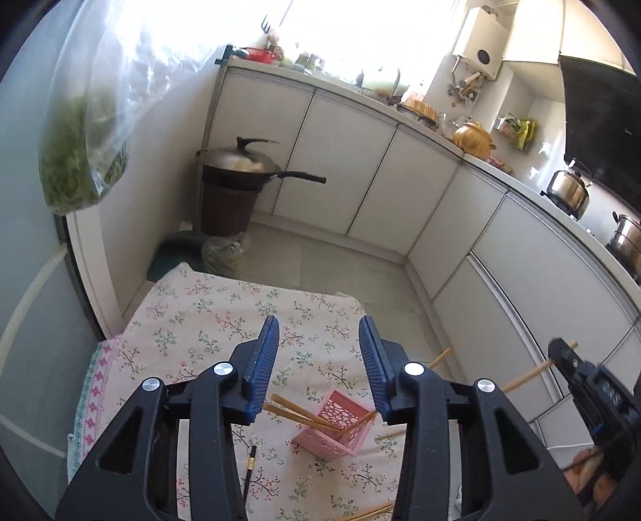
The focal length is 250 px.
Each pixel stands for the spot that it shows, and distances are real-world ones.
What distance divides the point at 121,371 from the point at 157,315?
13.5 centimetres

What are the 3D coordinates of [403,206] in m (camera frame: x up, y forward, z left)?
(0.284, 1.212, -0.434)

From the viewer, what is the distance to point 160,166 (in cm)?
61.3

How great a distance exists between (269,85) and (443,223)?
1050 millimetres

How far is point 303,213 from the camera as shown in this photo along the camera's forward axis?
4.000 ft

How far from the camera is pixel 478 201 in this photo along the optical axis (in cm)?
91.6

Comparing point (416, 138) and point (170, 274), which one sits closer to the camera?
point (170, 274)

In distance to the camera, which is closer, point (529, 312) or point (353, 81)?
point (529, 312)

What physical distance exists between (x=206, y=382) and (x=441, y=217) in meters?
1.31

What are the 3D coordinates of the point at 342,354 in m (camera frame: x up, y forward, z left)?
(-0.185, 0.466, -0.045)

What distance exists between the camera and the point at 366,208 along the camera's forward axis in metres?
1.22

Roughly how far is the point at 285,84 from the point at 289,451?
1.16 metres

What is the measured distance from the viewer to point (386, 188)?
1.15 meters

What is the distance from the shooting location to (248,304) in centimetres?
48.1

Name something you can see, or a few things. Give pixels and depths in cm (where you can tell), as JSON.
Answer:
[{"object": "basket", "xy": [335, 427], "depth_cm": 28.3}, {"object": "bin", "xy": [226, 209], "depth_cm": 88.0}, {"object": "wok", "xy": [240, 162], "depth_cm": 78.1}, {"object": "cloth-covered counter", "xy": [208, 316], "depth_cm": 42.4}, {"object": "black chopstick", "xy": [249, 471]}]

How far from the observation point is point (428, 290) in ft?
3.77

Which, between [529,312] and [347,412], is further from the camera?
[529,312]

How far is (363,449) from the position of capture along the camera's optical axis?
12.64 inches
